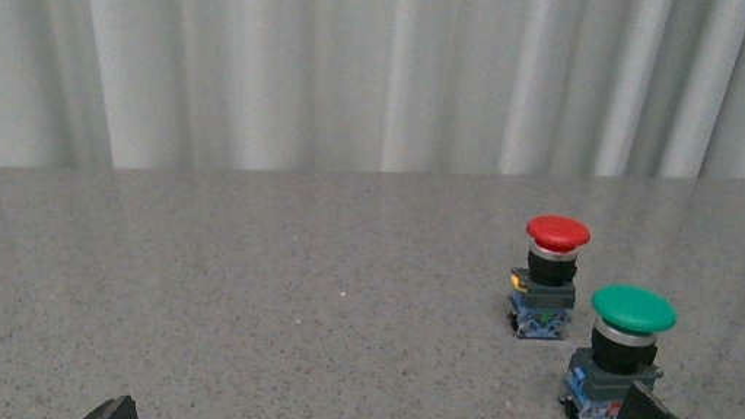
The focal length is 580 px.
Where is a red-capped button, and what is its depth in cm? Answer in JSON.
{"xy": [559, 234], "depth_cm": 35.3}
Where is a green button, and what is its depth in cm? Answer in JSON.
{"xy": [630, 308], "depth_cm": 28.0}
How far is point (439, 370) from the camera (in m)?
0.356
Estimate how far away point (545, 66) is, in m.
0.630
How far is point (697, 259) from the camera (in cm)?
49.5
